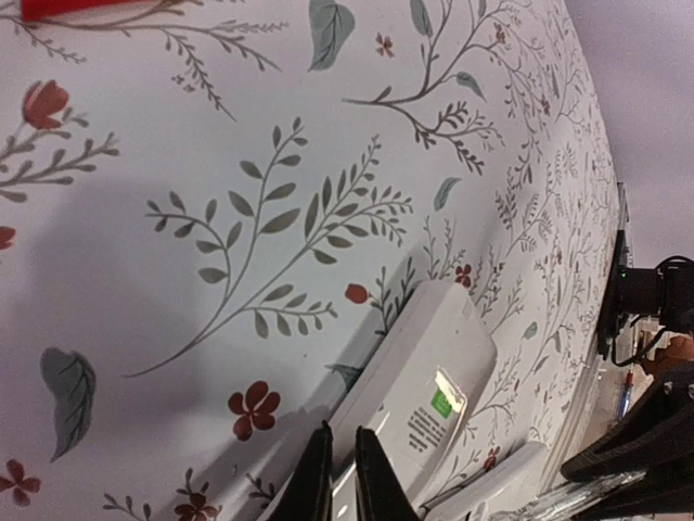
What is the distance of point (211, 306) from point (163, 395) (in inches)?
1.01

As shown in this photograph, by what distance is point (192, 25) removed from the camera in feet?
0.261

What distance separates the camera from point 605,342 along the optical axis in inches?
14.26

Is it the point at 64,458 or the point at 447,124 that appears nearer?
the point at 64,458

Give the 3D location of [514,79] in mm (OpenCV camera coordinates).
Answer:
(109, -112, 201)

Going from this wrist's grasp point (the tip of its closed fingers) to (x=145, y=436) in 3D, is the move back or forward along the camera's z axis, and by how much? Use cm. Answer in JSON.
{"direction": "back", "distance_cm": 1.9}

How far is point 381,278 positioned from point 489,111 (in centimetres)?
11.8

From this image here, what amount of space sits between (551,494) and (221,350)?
126mm

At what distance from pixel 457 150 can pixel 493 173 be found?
0.114 ft

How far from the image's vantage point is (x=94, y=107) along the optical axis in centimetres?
6.7

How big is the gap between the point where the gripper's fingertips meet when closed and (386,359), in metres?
0.029

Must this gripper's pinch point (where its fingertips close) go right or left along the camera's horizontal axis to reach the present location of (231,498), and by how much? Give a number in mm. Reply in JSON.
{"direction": "left", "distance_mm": 33}

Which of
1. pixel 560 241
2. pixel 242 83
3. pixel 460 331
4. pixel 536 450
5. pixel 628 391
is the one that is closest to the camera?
pixel 242 83

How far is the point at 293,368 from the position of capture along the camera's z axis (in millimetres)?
102

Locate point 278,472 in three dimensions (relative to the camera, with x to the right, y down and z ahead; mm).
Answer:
(-20, 66, 98)

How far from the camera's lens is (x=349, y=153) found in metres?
0.114

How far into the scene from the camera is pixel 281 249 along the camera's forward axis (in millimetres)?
100

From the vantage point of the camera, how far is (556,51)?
0.277 metres

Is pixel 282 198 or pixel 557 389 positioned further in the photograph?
pixel 557 389

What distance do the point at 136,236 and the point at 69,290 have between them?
2.0cm

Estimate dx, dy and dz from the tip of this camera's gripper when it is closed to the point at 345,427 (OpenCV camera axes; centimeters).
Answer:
(0.0, -0.2, 0.7)

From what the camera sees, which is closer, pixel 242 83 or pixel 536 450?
pixel 242 83

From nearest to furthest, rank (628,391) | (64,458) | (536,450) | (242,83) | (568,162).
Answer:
1. (64,458)
2. (242,83)
3. (536,450)
4. (568,162)
5. (628,391)

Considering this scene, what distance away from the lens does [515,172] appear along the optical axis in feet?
0.634

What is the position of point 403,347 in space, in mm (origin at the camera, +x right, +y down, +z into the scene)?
(19, 29, 112)

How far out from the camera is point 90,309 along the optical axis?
6.8cm

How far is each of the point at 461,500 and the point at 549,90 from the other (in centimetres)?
29.3
